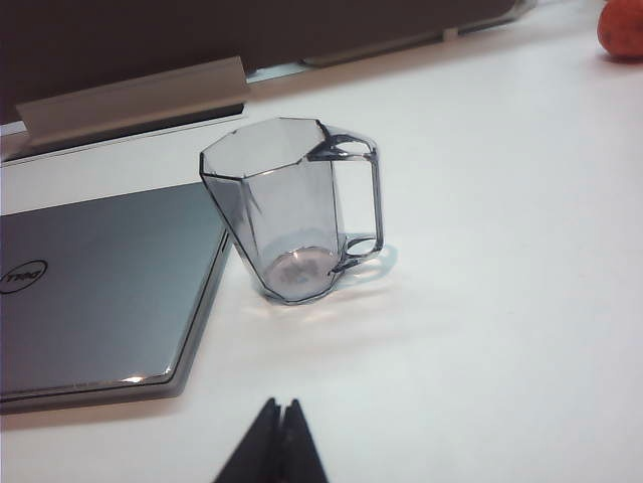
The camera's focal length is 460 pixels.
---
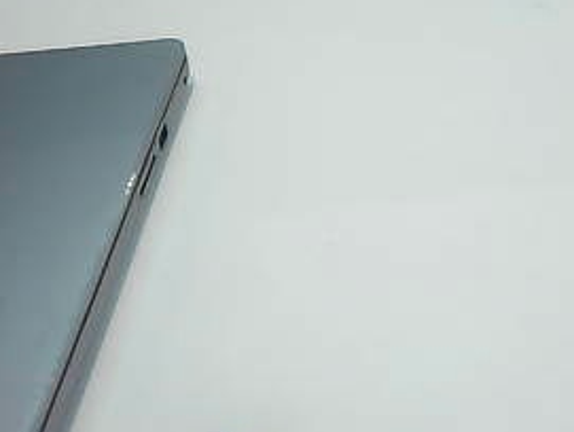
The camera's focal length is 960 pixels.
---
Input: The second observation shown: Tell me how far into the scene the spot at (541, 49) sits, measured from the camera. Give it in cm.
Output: about 42.1 centimeters
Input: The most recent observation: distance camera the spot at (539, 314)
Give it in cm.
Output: about 29.9 centimeters
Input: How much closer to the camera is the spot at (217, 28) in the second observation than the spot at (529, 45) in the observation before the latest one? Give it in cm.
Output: 13.5 centimeters
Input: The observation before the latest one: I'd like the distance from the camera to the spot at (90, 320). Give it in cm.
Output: about 30.6 centimeters
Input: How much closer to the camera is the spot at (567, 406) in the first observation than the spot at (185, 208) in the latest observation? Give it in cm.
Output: 16.1 centimeters
